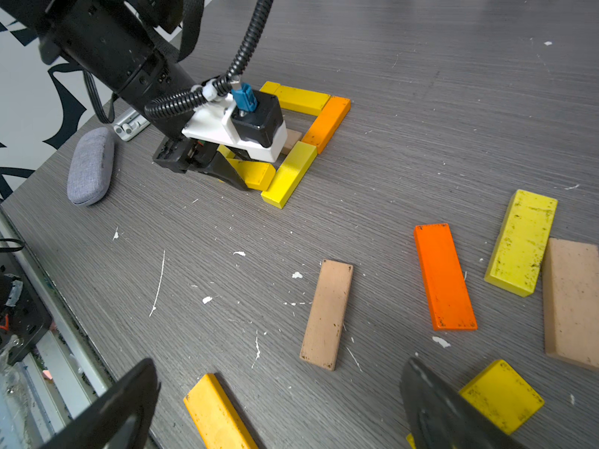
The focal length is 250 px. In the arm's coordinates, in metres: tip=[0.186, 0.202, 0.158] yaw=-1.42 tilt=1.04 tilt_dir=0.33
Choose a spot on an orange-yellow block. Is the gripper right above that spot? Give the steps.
Orange-yellow block: pixel (218, 411)
Spot straight below the gripper: (335, 382)
Gap right in the image: about -0.102 m
Gap up in the image: about -0.021 m
Image right, in the arm's axes = (cos(yaw), sin(yaw)) = (cos(-1.42), sin(-1.42)) = (0.150, -0.989)
Image up, in the arm's axes = (-sin(yaw), cos(yaw)) = (0.989, 0.150)
Move = gap right * image right + gap up * image up = -0.102 * (0.150, -0.989) + (-0.021) * (0.989, 0.150) = (-0.036, 0.098) m
New position = tip + move = (0.186, 0.202) + (-0.036, 0.098) = (0.150, 0.300) m
Distance to move = sqrt((-0.036)^2 + 0.098^2) = 0.104 m
Lined up (within 0.02 m)? 0.104 >= 0.02, so no
